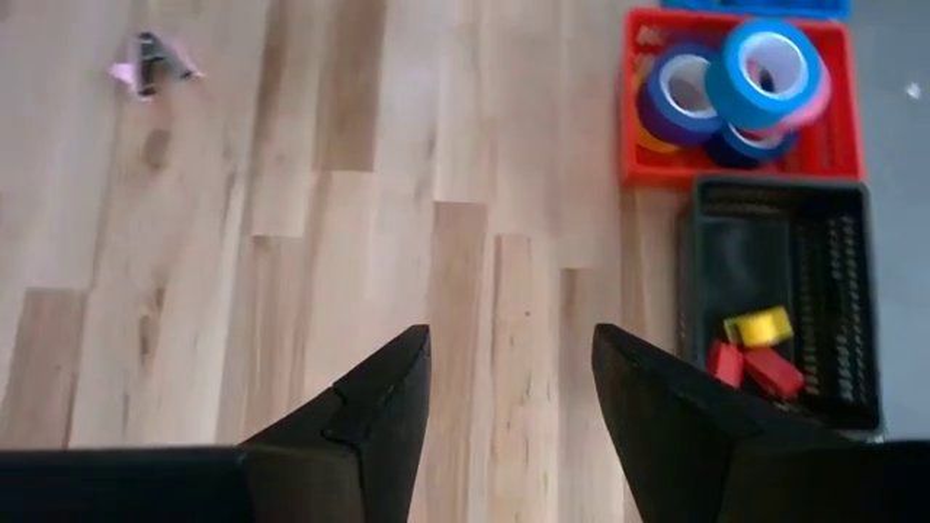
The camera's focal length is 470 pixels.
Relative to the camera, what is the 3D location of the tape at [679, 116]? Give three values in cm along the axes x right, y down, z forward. (13.1, -9.2, 29.8)
